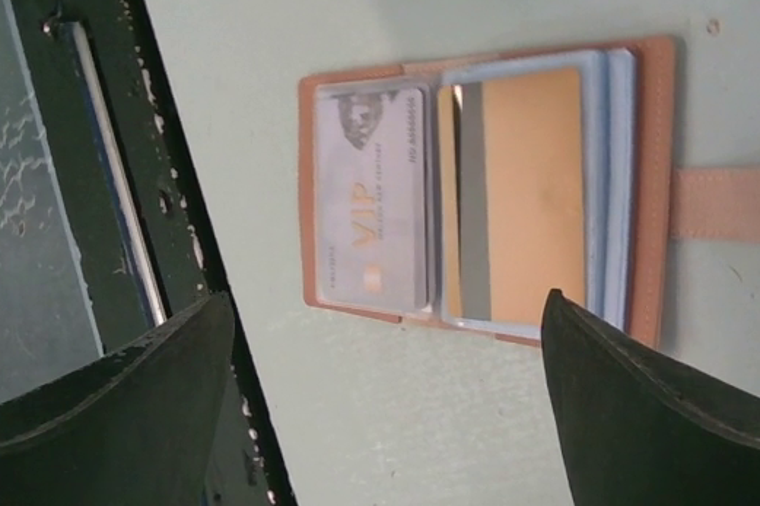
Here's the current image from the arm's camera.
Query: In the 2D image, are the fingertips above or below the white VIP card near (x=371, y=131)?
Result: below
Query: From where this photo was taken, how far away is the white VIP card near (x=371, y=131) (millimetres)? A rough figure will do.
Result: around 257 mm
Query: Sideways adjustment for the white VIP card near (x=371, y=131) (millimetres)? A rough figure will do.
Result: 7 mm left
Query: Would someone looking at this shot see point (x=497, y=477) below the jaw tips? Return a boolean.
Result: true
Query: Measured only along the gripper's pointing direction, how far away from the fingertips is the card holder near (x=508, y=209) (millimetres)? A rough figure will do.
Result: around 65 mm
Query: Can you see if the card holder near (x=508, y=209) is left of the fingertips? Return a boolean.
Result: false
